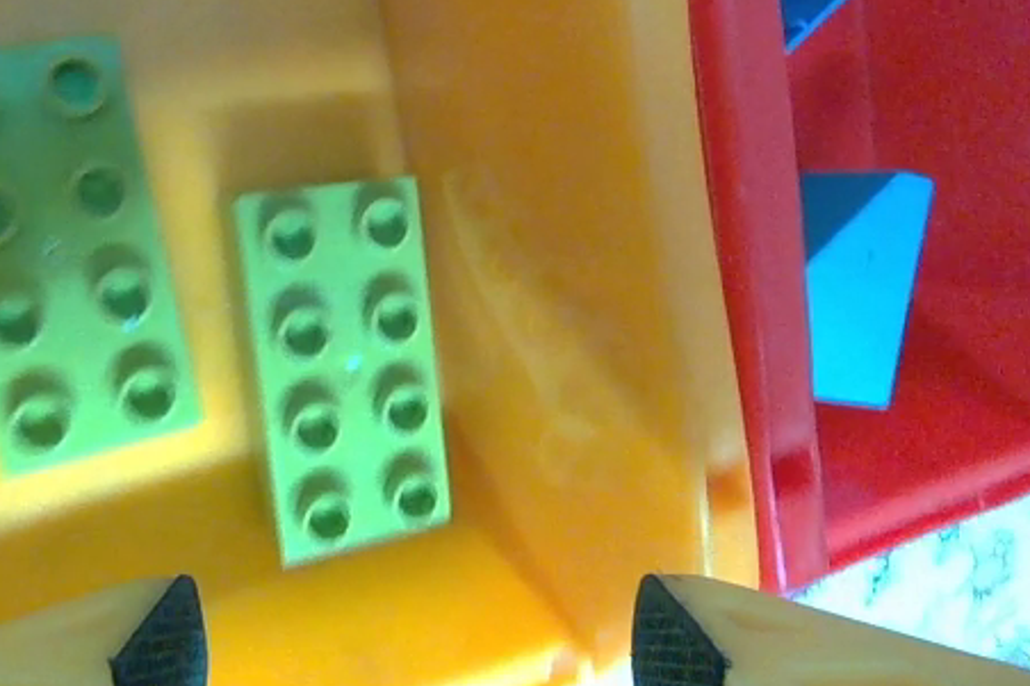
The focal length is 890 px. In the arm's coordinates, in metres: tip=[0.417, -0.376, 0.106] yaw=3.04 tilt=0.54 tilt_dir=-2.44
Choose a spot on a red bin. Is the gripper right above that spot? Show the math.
Red bin: at (1010, 267)
Spot straight below the gripper: (280, 477)
Error right in the picture: about 0.158 m
Error up in the picture: about 0.030 m
Picture right, in the arm's axes = (cos(yaw), sin(yaw)) = (cos(3.04), sin(3.04)) = (-0.995, 0.101)
Picture up, in the arm's axes = (-sin(yaw), cos(yaw)) = (-0.101, -0.995)
Move = error right * picture right + error up * picture up = 0.158 * (-0.995, 0.101) + 0.030 * (-0.101, -0.995) = (-0.160, -0.014) m
New position = tip + move = (0.417, -0.376) + (-0.160, -0.014) = (0.257, -0.390) m
Length of the move = sqrt((-0.160)^2 + (-0.014)^2) = 0.161 m
Lined up (within 0.02 m)? 0.161 >= 0.02, so no
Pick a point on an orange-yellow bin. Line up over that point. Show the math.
Orange-yellow bin: at (532, 85)
Spot straight below the gripper: (280, 477)
Error right in the picture: about 0.029 m
Error up in the picture: about 0.060 m
Picture right, in the arm's axes = (cos(yaw), sin(yaw)) = (cos(3.04), sin(3.04)) = (-0.995, 0.101)
Picture up, in the arm's axes = (-sin(yaw), cos(yaw)) = (-0.101, -0.995)
Move = error right * picture right + error up * picture up = 0.029 * (-0.995, 0.101) + 0.060 * (-0.101, -0.995) = (-0.035, -0.057) m
New position = tip + move = (0.417, -0.376) + (-0.035, -0.057) = (0.382, -0.433) m
Length of the move = sqrt((-0.035)^2 + (-0.057)^2) = 0.067 m
Already lined up (within 0.02 m)? 0.067 >= 0.02, so no
